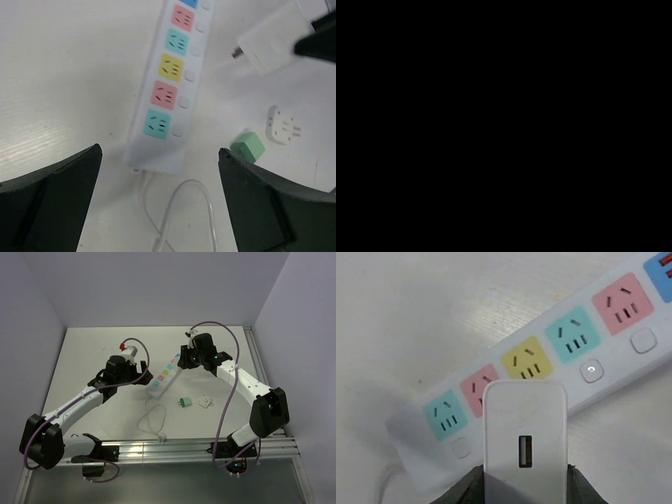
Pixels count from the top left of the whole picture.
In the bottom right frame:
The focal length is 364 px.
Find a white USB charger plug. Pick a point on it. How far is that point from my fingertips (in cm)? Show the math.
Where the fingertips would meet: at (526, 476), depth ≈ 14.9 cm
White USB charger plug: at (524, 450), depth ≈ 13.6 cm
Ahead = object depth - fingertip depth = 13.6 - 14.9 = -1.3 cm
Right of the fingertips ≈ 0.0 cm
Down from the fingertips ≈ -1.1 cm
Total distance = √(ahead² + right² + down²) = √((-1.3)² + 0.0² + (-1.1)²) = 1.7 cm
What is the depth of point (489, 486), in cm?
13.7
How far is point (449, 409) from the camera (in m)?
0.308
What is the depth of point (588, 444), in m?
0.303
